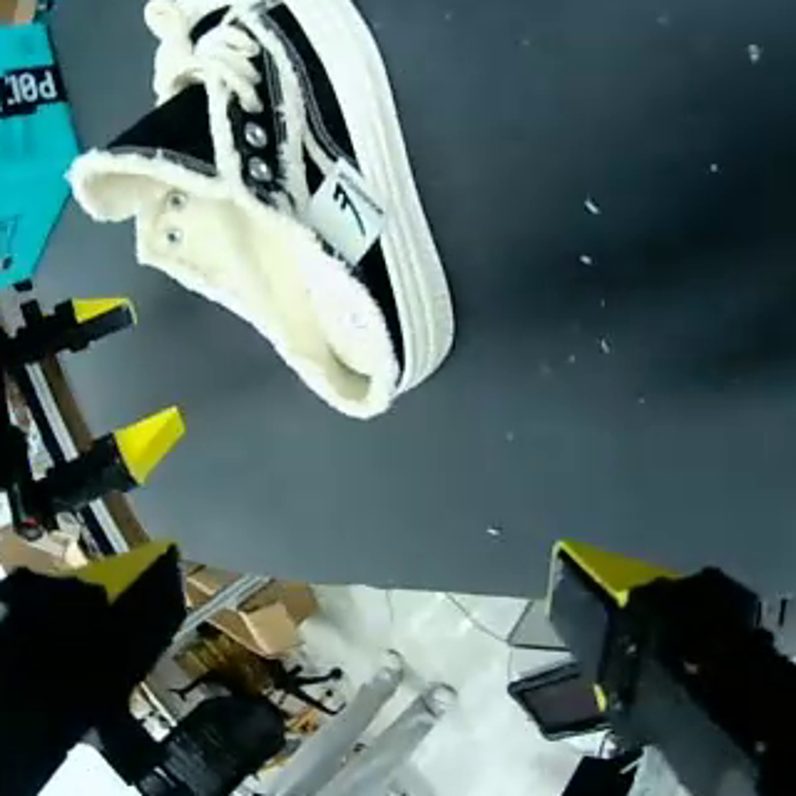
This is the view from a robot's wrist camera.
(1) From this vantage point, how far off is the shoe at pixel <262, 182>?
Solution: 7.4 inches
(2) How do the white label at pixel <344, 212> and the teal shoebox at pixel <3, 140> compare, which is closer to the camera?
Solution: the white label
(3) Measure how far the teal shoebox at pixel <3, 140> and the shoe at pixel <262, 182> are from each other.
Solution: 16.2 inches
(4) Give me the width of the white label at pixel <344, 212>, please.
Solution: 1.3 inches
